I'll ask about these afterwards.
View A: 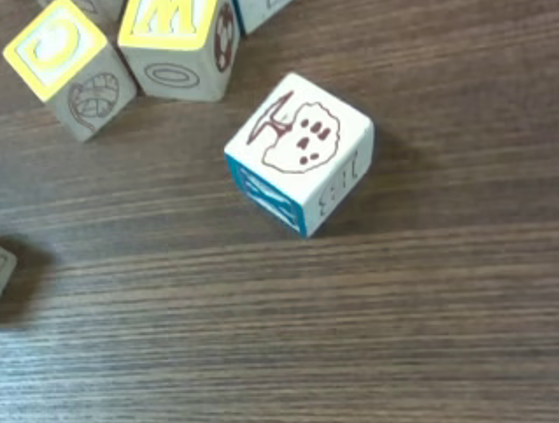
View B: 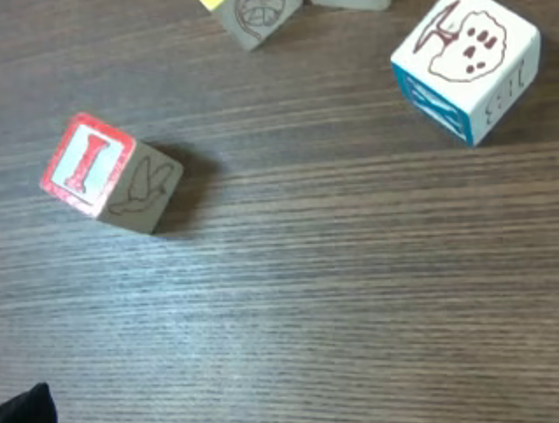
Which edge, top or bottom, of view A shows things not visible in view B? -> Top.
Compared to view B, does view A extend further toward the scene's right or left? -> Right.
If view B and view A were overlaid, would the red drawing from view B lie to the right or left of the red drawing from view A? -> Right.
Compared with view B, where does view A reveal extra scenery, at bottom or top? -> Top.
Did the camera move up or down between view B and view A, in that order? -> Up.
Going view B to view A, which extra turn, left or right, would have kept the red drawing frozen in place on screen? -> Left.
